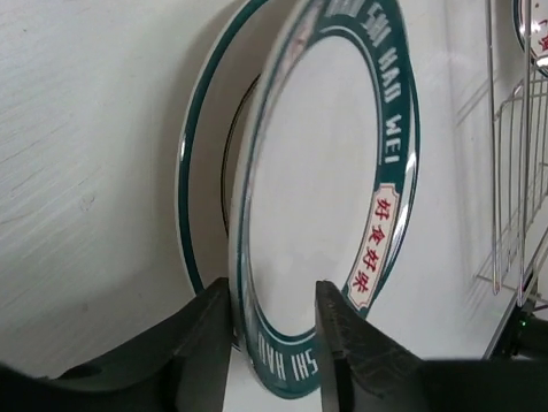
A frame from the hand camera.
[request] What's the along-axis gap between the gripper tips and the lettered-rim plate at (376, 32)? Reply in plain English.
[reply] To be level with the lettered-rim plate at (376, 32), the gripper must still advance 4.9 in.
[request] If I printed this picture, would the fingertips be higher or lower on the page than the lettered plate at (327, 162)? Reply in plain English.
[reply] The fingertips are lower in the picture.
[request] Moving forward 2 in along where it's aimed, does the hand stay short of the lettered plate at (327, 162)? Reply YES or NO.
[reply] YES.
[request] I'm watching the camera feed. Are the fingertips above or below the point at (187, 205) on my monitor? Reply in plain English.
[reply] The fingertips appear below the point at (187, 205) in the shot.
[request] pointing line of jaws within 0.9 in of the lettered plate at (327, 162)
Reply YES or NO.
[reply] NO.
